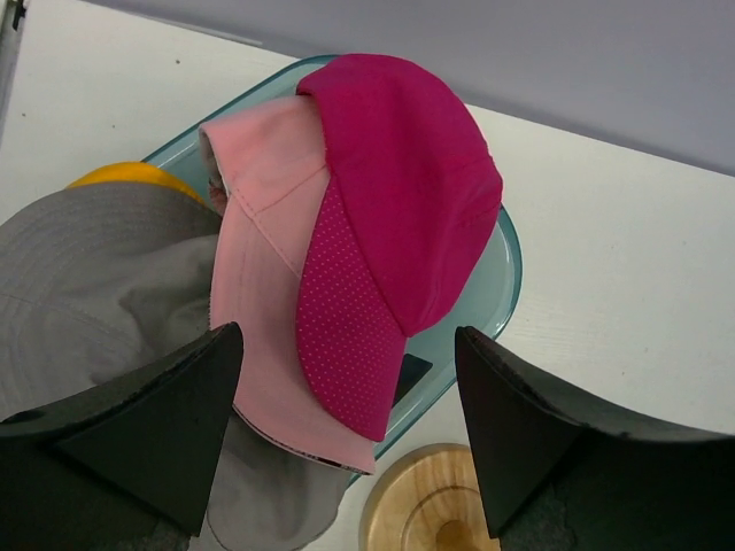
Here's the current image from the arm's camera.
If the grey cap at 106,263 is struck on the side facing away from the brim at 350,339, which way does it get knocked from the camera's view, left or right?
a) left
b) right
b
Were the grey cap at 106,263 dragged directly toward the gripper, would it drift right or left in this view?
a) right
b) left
a
